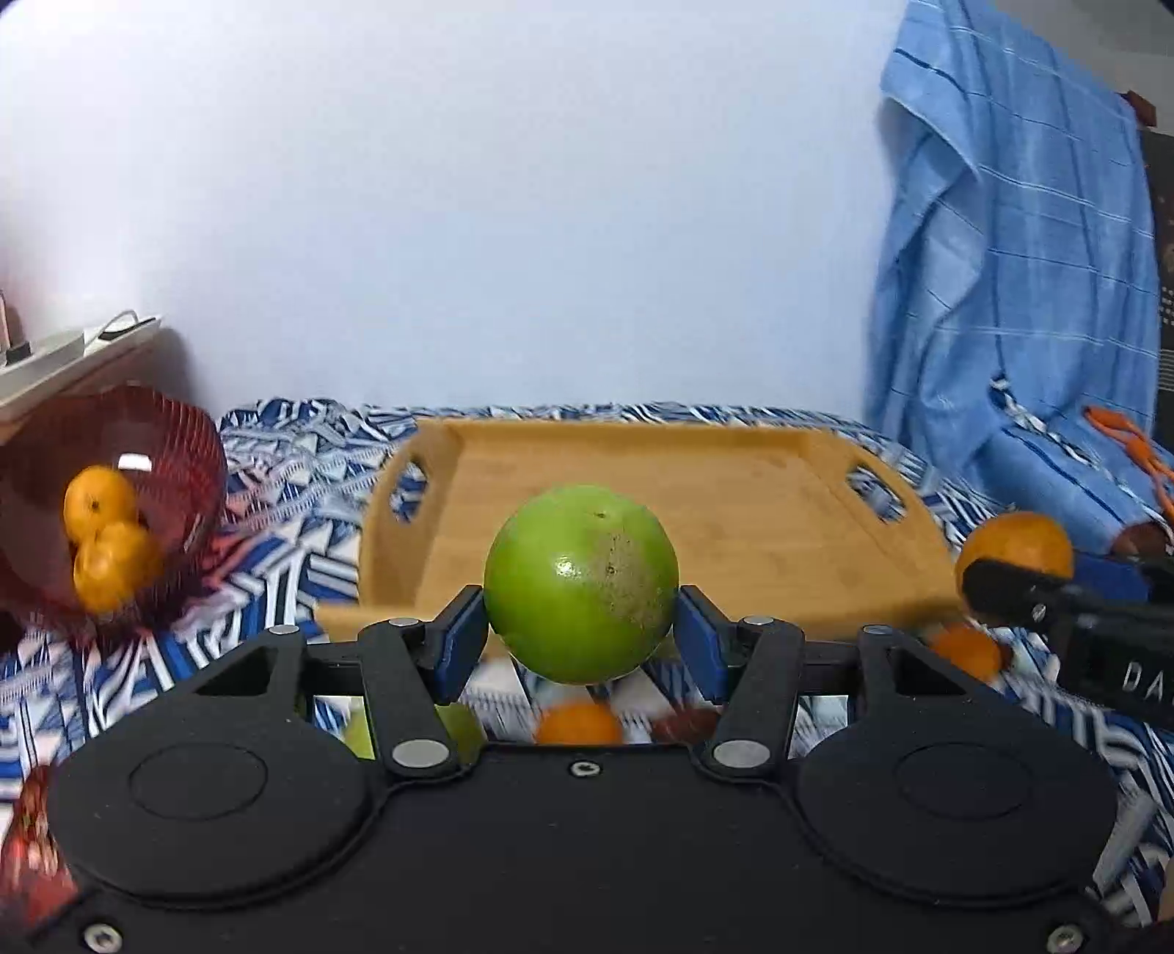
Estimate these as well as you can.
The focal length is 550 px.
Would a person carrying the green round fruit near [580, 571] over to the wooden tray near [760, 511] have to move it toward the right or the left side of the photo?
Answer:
right
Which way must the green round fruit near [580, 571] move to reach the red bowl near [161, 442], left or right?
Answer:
left
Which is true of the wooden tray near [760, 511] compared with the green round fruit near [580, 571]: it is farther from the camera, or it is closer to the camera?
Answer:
farther
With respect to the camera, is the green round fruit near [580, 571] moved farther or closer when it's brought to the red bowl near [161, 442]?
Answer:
farther
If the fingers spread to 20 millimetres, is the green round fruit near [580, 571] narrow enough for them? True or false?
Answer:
false
